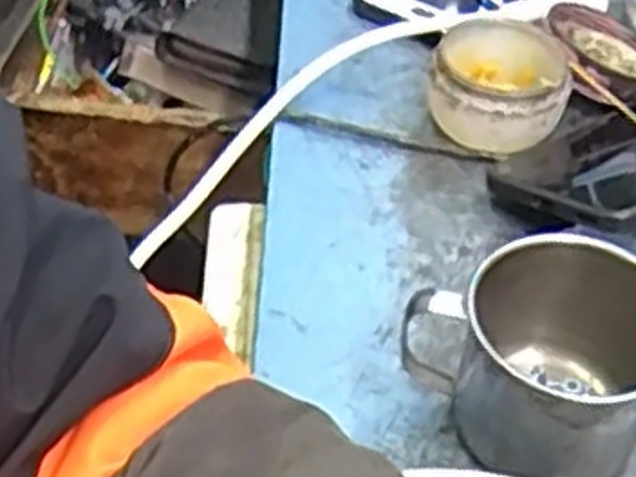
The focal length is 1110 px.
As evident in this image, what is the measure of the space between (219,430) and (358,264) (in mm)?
169

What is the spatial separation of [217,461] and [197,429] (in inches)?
0.44

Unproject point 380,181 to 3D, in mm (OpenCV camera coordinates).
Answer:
(28, -25, 491)

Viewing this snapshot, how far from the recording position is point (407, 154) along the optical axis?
1.654 feet

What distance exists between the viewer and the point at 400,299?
0.445 metres

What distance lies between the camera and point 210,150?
26.04 inches

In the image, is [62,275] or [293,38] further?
[293,38]

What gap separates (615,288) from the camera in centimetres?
38.6

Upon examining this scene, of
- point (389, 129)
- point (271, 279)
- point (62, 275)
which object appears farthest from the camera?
point (389, 129)

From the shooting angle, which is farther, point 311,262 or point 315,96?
point 315,96

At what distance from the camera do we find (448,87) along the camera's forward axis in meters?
0.489

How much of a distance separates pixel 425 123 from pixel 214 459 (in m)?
0.269

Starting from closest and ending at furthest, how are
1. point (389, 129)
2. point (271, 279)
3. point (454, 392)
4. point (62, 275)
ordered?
point (62, 275) → point (454, 392) → point (271, 279) → point (389, 129)

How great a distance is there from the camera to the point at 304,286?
0.442m

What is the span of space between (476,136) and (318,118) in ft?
0.244

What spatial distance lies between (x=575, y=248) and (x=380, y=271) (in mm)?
92

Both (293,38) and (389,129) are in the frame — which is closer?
(389,129)

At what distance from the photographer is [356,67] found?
0.551 m

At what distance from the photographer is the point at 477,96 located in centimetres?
48.2

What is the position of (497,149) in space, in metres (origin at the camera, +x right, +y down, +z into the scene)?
(0.081, -0.040, 0.499)

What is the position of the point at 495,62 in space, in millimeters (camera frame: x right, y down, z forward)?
(83, -82, 515)

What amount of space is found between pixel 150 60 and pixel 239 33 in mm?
65

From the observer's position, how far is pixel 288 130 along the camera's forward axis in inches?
19.99
